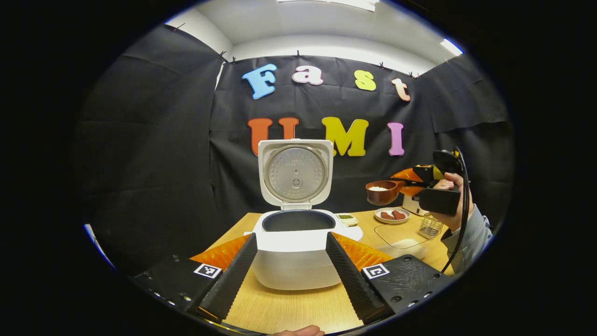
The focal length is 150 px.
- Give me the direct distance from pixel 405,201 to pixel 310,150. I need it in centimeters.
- Around 67.0 cm
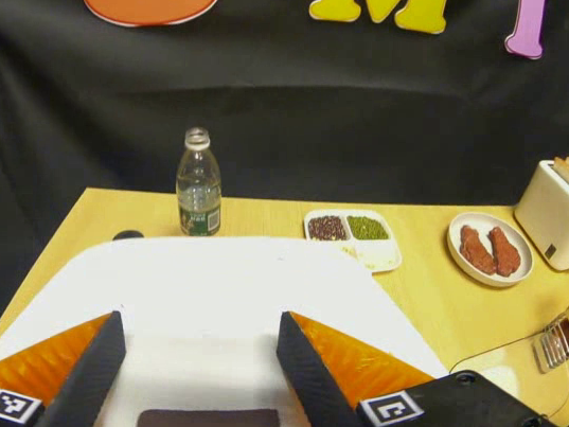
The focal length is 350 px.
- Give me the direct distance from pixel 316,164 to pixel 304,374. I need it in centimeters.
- Around 65.5 cm
